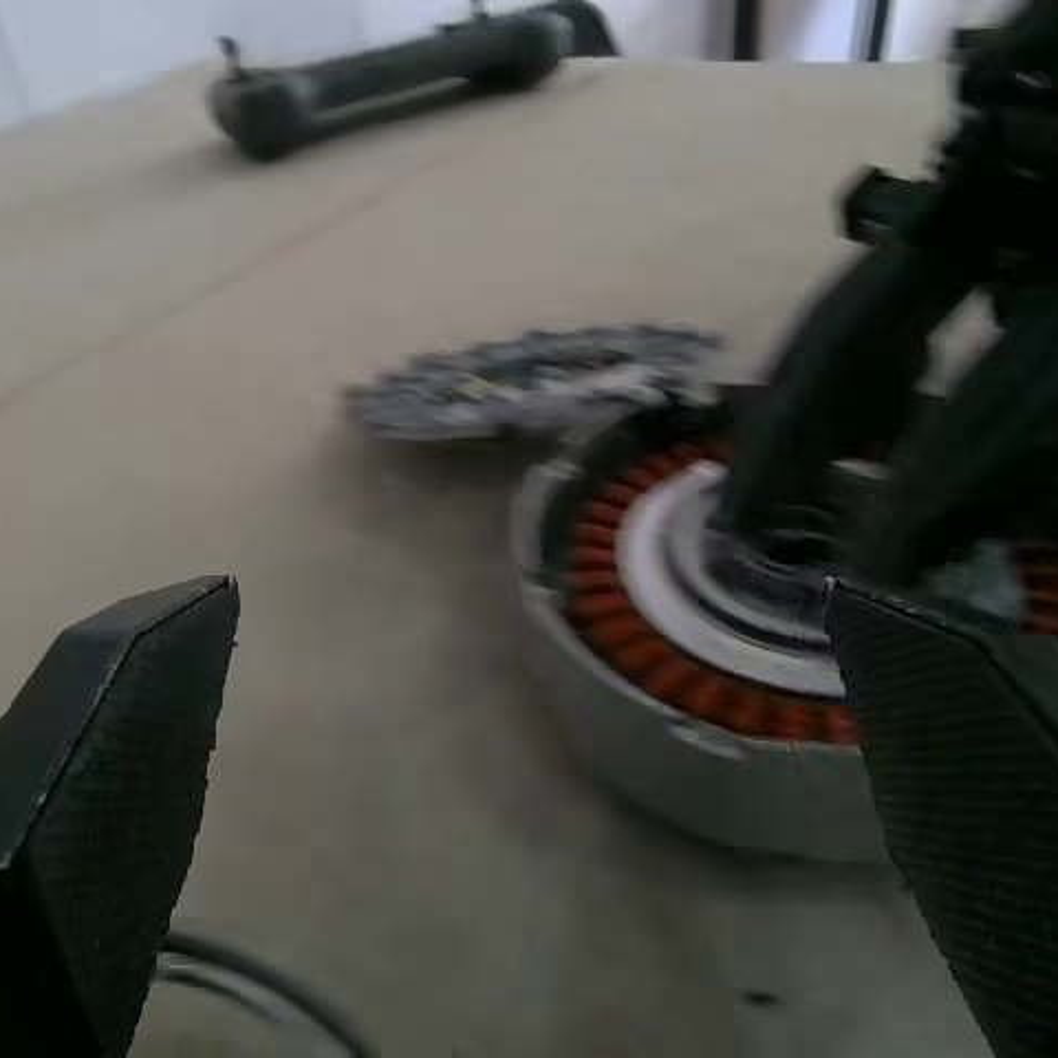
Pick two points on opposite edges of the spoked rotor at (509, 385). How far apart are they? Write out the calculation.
Physical span ≈ 8.6 cm
Opposite edges: (345, 397), (695, 373)
Span in pixels = √((695 − 345)² + (397 − 373)²) = 351 px
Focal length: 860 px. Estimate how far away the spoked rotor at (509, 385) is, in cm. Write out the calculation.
Depth = focal length × physical span / span in pixels = 860 × 8.6 / 351 = 21.1 cm
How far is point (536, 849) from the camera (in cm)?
12.5
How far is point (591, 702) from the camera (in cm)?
12.4
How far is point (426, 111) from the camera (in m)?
0.496
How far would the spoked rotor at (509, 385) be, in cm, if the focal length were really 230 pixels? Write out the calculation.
Depth = focal length × physical span / span in pixels = 230 × 8.6 / 351 = 5.6 cm
